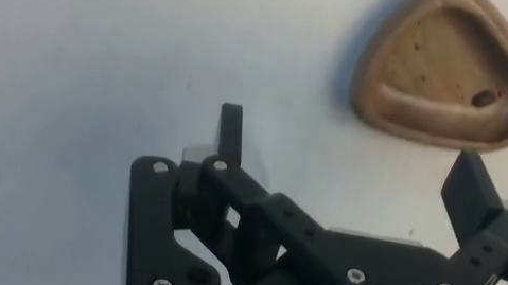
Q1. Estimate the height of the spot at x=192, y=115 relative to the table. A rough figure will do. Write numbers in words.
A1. zero millimetres

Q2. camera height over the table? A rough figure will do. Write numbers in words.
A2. three hundred eighteen millimetres

